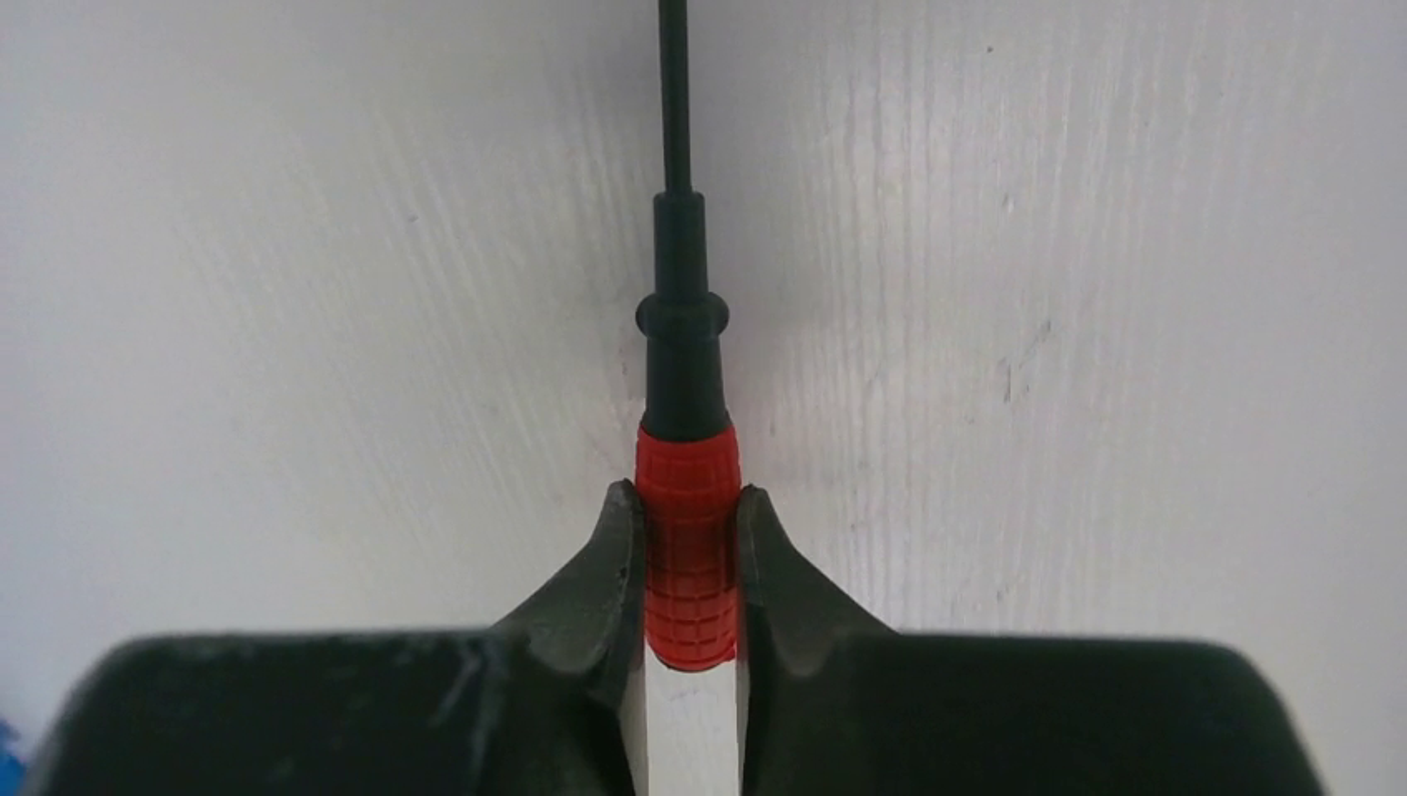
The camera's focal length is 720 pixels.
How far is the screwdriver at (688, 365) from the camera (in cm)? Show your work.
Actual size ~ 11.6 cm
Edges: (688, 48), (688, 670)
Size in pixels = 670 - 48 = 622 px
Distance = focal length * actual size / size in pixels = 720 * 11.6 / 622 = 13.4 cm
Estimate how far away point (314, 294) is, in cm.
15.5
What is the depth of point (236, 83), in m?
0.13
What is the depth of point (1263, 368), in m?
0.16
